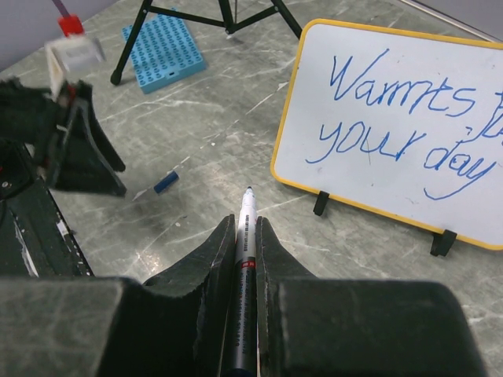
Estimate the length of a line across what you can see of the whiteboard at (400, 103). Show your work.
Actual span ≈ 21.5 cm
Endpoints: (385, 215), (410, 31)
Span in the image = √((410 − 385)² + (215 − 31)²) = 186 px
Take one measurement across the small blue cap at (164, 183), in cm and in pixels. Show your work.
Actual span ≈ 4.1 cm
Endpoints: (156, 191), (176, 174)
Span in the image = √((176 − 156)² + (191 − 174)²) = 26 px
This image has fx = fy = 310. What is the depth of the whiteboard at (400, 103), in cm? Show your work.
Depth = focal length × actual span ÷ span in the image = 310 × 21.5 ÷ 186 = 35.8 cm
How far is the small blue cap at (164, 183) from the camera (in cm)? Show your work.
Depth = focal length × actual span ÷ span in the image = 310 × 4.1 ÷ 26 = 48.9 cm
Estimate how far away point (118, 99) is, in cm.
58.4
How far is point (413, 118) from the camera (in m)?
0.356
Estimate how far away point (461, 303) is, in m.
0.352
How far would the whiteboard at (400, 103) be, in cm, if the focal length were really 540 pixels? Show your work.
Depth = focal length × actual span ÷ span in the image = 540 × 21.5 ÷ 186 = 62.4 cm
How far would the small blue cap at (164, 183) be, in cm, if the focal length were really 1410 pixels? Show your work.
Depth = focal length × actual span ÷ span in the image = 1410 × 4.1 ÷ 26 = 222.3 cm
